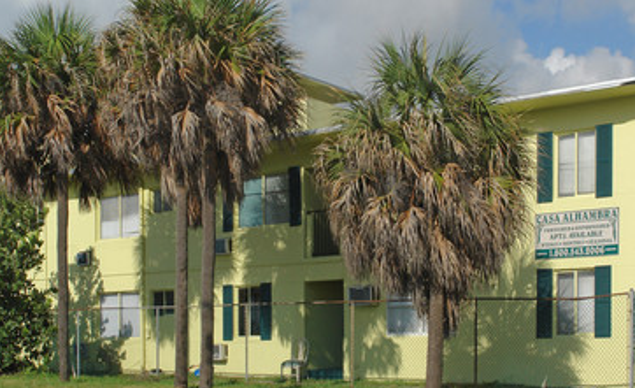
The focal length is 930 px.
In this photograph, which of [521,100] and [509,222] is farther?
[521,100]

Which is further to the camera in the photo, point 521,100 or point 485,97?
point 521,100

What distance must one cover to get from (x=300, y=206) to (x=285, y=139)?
17.1ft

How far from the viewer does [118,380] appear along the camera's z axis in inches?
839

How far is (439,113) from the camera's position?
13.9 metres

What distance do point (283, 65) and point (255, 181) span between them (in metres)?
7.32

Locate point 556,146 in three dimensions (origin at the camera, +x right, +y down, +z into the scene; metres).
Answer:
(4.88, -0.96, 18.74)

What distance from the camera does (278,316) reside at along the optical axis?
74.8 ft

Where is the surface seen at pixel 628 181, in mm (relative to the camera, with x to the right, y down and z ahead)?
(6025, -236, 17785)

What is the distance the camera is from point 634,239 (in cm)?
1768

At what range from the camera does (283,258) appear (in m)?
22.7

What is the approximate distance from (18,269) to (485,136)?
48.9 feet

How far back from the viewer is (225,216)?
23.9m

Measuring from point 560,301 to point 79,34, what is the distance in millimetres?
11589

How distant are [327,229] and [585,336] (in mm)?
6764

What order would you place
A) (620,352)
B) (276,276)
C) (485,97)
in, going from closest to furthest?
(485,97) < (620,352) < (276,276)

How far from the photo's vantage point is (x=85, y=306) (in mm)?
27004

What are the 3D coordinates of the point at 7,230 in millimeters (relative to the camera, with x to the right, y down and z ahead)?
(-8217, 971, 25033)

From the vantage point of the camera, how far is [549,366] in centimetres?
1829

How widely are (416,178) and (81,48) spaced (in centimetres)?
974

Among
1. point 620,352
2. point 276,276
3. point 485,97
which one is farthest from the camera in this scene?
point 276,276

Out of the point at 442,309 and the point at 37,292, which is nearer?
the point at 442,309

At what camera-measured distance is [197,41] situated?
15.7m
